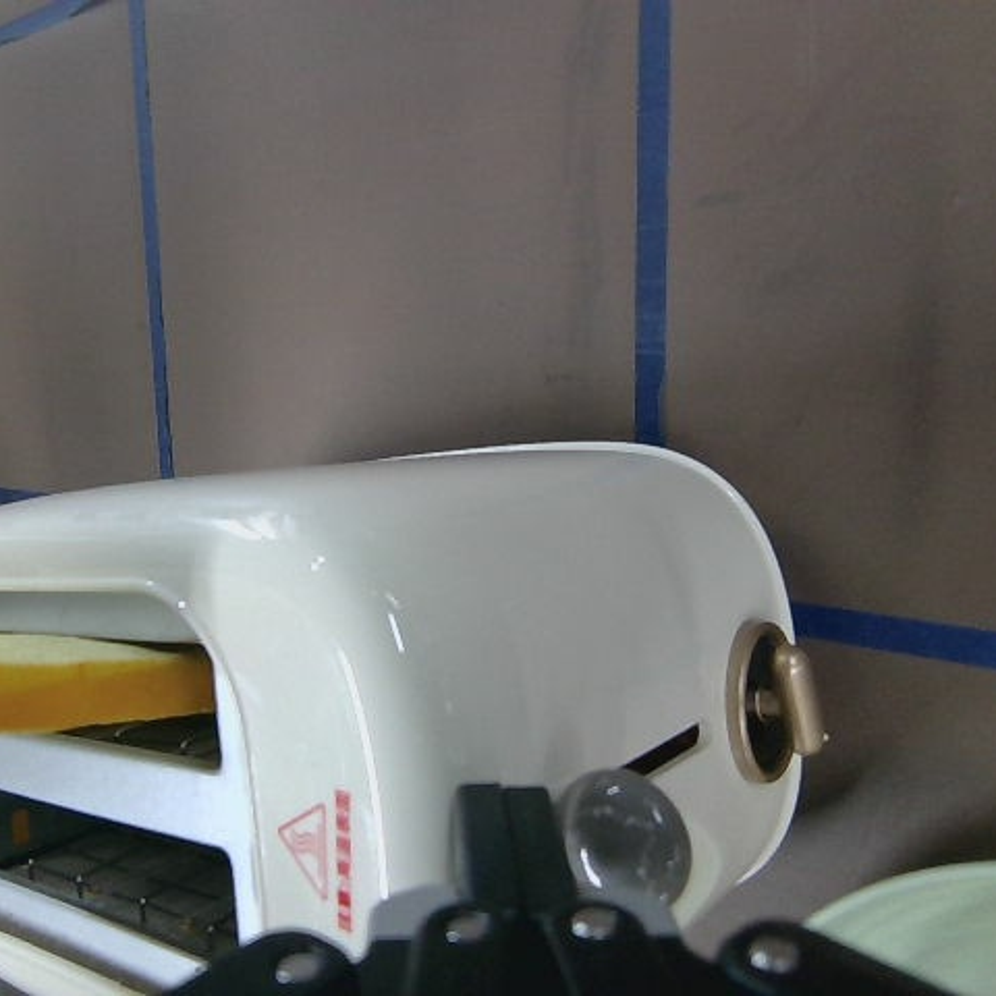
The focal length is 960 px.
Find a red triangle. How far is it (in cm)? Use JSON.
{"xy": [306, 831], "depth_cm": 17.0}
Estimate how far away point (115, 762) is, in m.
0.21
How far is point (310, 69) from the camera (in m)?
0.36
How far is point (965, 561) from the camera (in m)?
0.25
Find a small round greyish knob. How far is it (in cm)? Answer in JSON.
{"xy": [627, 841], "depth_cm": 15.9}
